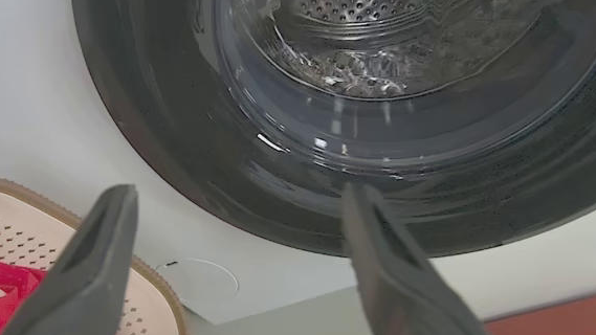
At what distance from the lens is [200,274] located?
2.226 ft

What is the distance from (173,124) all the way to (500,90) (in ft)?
0.957

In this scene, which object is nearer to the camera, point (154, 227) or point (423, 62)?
point (423, 62)

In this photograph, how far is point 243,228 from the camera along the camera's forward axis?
0.531 meters

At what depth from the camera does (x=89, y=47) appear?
37.8cm

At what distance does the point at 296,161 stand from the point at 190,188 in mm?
107

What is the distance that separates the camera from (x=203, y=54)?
411mm

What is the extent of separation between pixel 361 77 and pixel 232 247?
268 millimetres

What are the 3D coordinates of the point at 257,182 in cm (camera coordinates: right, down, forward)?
(-4.1, 1.4, 50.0)

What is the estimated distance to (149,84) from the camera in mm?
407

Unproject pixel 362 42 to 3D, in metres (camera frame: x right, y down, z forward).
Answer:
(0.057, -0.113, 0.460)

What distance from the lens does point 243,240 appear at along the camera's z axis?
613 millimetres

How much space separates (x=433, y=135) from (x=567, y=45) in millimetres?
136

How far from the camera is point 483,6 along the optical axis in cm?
43.0

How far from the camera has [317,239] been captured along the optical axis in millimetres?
544

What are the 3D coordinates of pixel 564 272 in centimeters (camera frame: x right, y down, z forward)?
(70.0, 27.6, 145.3)

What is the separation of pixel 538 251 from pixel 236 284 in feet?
3.218

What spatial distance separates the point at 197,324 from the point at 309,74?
0.465 meters

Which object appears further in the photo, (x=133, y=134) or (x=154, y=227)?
(x=154, y=227)

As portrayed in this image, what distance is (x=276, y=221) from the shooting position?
530mm
